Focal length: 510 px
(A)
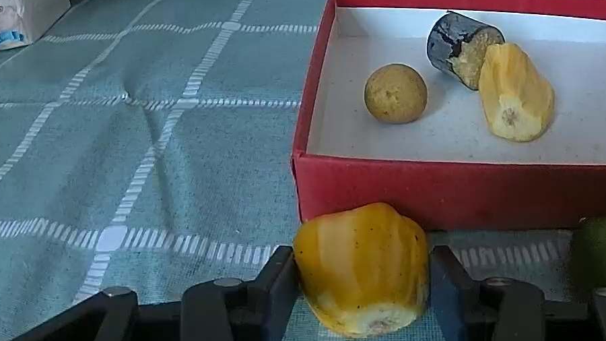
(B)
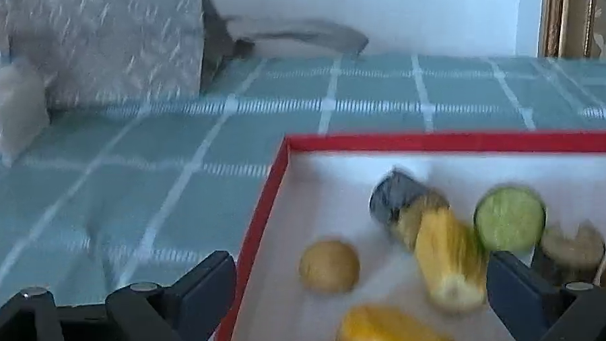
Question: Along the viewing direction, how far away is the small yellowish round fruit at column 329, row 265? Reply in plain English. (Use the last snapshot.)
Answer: About 23 cm.

